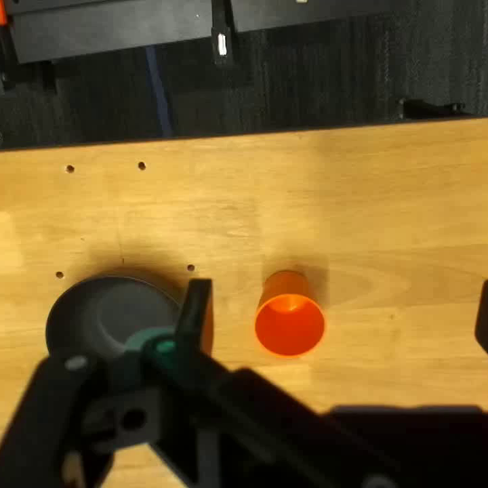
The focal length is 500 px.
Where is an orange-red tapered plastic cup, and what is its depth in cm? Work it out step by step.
Pixel: (289, 327)
Endpoints: (268, 277), (302, 354)
Span in pixels = sqrt((302 - 268)^2 + (354 - 277)^2) = 84 px
Physical span: about 9.7 cm
Depth = focal length * physical span / span in pixels = 500 * 9.7 / 84 = 57.7 cm
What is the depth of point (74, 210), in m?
0.582
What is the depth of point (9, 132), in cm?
144.6
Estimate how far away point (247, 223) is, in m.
0.581
